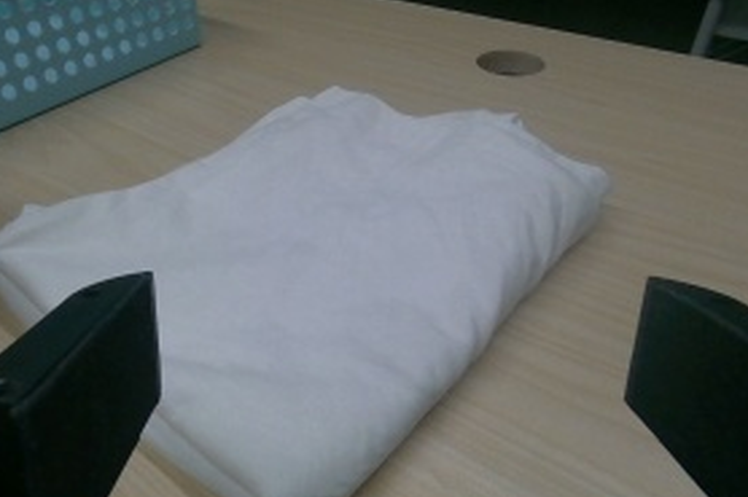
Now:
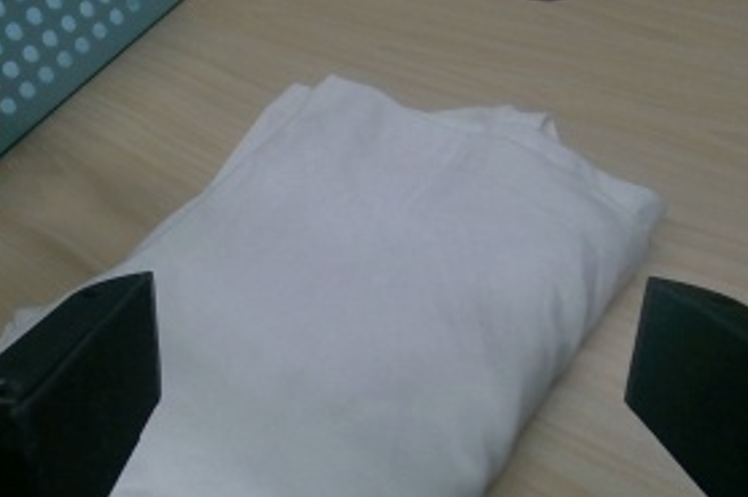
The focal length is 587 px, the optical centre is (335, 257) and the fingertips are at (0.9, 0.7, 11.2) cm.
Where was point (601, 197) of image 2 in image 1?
[562, 164]
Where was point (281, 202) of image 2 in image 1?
[287, 157]
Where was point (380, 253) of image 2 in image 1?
[376, 195]
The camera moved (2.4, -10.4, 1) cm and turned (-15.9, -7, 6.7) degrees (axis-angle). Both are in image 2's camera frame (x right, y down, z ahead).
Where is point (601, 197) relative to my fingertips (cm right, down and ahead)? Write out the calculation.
Match in image 1: (562, 164)
Lens distortion: small
Corrected for the turn = (562, 164) rotated by (15.9, 7, -6.7) degrees = (652, -63)
Parallax in y = -63 - 197 = -260 px
Pixels from centre = -63 - 257 = -320 px
Depth = (focal length × move down - pixels from centre × move ahead) / parallax = (587 × (-10.4) - (-320) × 1) / (-260) = (-6104.8 - (-320)) / (-260) = -5784.8 / (-260) = 22.2 cm
Right of the camera = (x - centre x) × depth / focal length = (601 - 335) × 22.2 / 587 = 10.1 cm
Down from the camera = (y - centre y) × depth / focal length = (197 - 257) × 22.2 / 587 = -2.3 cm
From the fingertips = (right, down, depth) - fingertips = (10.1, -2.3, 22.2) - (0.9, 0.7, 11.2) = (9.2, -3.0, 11.0) cm
Between the fingers? no
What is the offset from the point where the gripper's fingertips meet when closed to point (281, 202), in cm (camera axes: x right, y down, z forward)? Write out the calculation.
Match in image 1: (287, 157)
Lens distortion: small
Corrected for the turn = (287, 157) rotated by (15.9, 7, -6.7) degrees = (336, -20)
Parallax in y = -20 - 202 = -222 px
Pixels from centre = -20 - 257 = -277 px
Depth = (focal length × move down - pixels from centre × move ahead) / parallax = (587 × (-10.4) - (-277) × 1) / (-222) = (-6104.8 - (-277)) / (-222) = -5827.8 / (-222) = 26.3 cm
Right of the camera = (x - centre x) × depth / focal length = (281 - 335) × 26.3 / 587 = -2.4 cm
Down from the camera = (y - centre y) × depth / focal length = (202 - 257) × 26.3 / 587 = -2.5 cm
From the fingertips = (right, down, depth) - fingertips = (-2.4, -2.5, 26.3) - (0.9, 0.7, 11.2) = (-3.3, -3.2, 15.1) cm
Between the fingers? no
